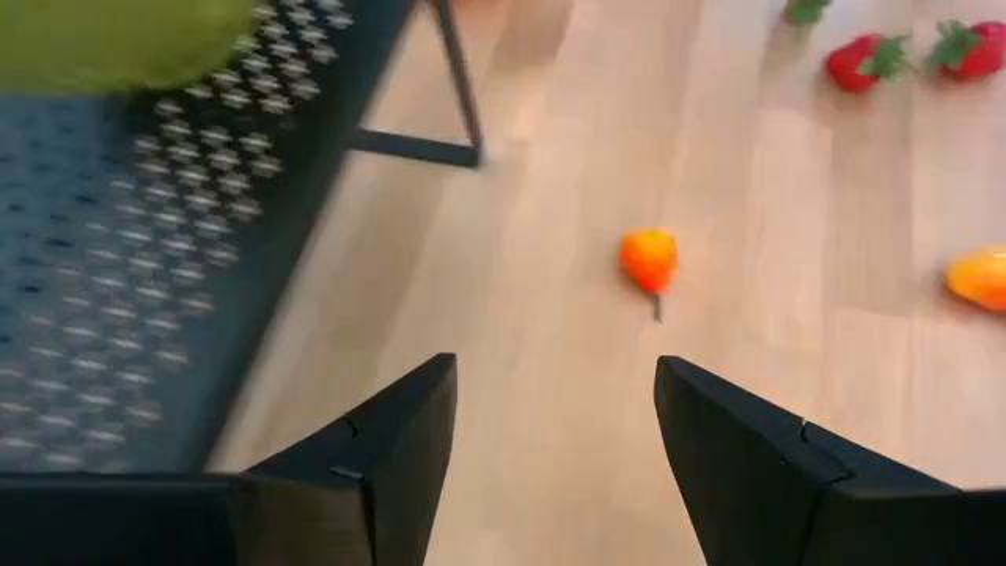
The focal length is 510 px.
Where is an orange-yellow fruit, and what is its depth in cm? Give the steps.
Pixel: (976, 272)
Edges: (976, 252), (976, 302)
Size in pixels = 302 - 252 = 50 px
Real size ≈ 2.7 cm
Distance = focal length * real size / size in pixels = 510 * 2.7 / 50 = 27.5 cm
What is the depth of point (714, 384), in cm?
9.0
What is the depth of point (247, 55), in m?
0.181
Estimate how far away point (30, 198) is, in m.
0.167
